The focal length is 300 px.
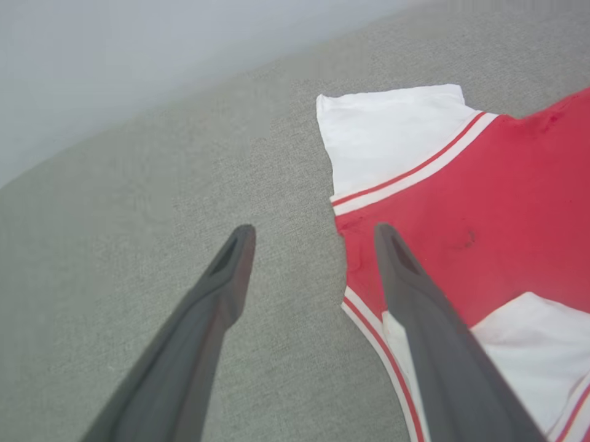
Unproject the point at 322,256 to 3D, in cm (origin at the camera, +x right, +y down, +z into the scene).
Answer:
(2.3, 2.8, 24.0)

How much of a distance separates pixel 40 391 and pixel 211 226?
0.621 ft

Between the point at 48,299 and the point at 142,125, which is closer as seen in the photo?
the point at 48,299

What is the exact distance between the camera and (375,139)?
0.271 meters

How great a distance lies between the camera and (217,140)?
0.323m

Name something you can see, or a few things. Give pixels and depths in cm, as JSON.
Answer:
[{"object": "garment", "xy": [549, 202], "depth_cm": 21.4}]

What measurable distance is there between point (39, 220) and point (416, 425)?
15.92 inches

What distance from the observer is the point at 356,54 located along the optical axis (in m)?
0.336

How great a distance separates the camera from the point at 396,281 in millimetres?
78

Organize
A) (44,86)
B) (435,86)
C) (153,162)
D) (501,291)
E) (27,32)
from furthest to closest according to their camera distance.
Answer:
(44,86), (27,32), (153,162), (435,86), (501,291)

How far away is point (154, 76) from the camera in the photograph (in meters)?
0.502

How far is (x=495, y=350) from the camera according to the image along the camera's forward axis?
0.599ft

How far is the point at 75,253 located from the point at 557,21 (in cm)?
56.7

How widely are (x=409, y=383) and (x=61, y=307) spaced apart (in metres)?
0.296

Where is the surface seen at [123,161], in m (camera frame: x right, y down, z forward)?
(-0.188, -0.066, 0.347)

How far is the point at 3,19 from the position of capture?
381 millimetres

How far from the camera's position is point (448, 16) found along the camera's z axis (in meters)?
0.333

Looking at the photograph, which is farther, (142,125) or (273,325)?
(142,125)
